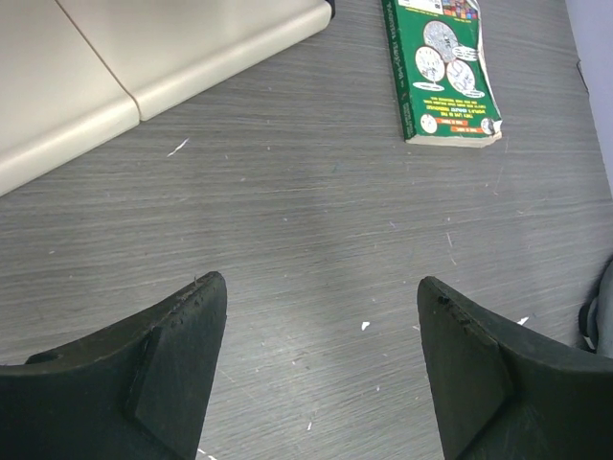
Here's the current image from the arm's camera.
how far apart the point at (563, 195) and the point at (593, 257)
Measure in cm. 10.5
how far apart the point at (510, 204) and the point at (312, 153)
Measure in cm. 29.3
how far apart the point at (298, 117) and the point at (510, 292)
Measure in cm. 33.8
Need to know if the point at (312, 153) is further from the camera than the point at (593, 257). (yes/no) no
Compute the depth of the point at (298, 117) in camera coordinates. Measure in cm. 42.0
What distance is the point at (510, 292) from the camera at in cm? 50.6
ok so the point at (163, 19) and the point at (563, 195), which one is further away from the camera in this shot point at (563, 195)
